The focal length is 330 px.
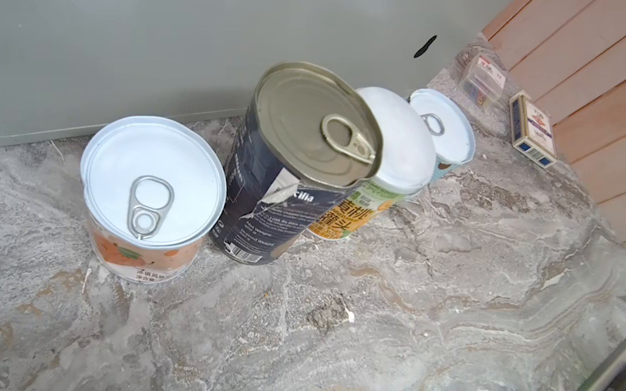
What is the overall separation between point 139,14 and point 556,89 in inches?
27.03

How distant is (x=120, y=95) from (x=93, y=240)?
0.090 metres

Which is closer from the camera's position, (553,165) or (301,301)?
(301,301)

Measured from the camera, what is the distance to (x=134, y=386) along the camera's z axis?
6.49 inches

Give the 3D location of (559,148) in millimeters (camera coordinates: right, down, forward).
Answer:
(398, -67, 663)

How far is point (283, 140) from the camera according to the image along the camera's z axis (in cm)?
16.3

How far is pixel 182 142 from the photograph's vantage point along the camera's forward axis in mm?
183

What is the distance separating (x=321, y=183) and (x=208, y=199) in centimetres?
6.3

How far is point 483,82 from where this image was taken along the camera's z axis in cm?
51.4

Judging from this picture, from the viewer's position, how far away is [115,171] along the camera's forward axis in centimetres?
15.7

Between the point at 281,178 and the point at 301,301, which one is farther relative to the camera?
the point at 301,301

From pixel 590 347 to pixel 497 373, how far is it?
0.157 meters

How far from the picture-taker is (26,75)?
159 millimetres

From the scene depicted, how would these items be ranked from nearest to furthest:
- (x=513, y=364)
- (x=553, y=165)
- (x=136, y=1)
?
(x=136, y=1)
(x=513, y=364)
(x=553, y=165)

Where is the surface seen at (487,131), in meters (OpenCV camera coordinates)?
(0.223, -0.075, 0.512)

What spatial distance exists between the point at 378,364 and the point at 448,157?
171 millimetres

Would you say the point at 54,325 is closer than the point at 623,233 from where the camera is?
Yes

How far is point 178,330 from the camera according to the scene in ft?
0.628

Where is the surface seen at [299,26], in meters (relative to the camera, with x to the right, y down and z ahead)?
(-0.013, -0.108, 0.247)

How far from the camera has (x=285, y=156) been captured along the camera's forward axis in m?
0.159

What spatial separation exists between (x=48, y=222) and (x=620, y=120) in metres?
0.752

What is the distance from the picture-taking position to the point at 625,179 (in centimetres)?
61.2

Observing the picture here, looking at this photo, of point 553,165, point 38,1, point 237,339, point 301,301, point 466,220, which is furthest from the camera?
point 553,165
